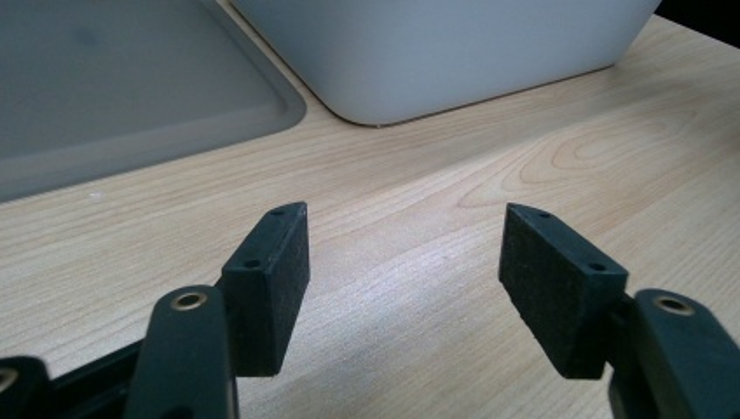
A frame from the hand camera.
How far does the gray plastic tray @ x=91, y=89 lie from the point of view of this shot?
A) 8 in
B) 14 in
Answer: A
